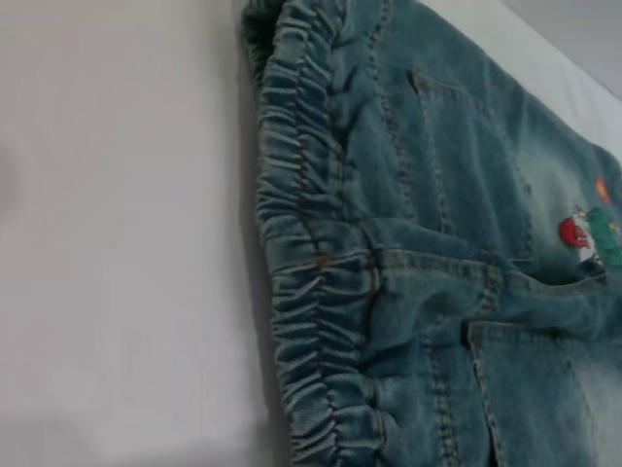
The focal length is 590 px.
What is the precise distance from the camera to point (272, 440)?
230 millimetres

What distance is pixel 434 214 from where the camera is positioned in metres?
0.34

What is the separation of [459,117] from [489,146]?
39mm

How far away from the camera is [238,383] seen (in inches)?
8.95

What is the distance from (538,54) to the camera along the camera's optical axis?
58.9cm

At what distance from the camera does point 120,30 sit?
0.24 meters

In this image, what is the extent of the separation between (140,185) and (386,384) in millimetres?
134

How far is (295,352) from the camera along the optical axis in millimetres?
233

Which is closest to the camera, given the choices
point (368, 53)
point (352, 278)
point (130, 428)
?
point (130, 428)

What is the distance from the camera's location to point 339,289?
0.24 m

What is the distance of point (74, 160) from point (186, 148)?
4.9cm

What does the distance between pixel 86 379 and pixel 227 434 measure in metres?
0.06

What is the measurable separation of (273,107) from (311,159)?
2.8cm

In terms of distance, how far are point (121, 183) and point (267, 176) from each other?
0.198ft

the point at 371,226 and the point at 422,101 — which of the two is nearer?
the point at 371,226

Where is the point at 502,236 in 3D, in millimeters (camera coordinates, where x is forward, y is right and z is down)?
(396, 131, -1)

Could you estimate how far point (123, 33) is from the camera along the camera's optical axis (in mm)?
242

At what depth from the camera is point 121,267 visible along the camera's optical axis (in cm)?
20.9

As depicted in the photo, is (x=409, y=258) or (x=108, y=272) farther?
(x=409, y=258)

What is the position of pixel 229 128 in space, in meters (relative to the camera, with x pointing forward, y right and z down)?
(0.266, -0.034, -0.049)

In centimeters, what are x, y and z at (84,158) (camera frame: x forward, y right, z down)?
(21.2, -7.9, -2.8)

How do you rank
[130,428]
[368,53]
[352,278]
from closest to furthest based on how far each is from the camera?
[130,428]
[352,278]
[368,53]
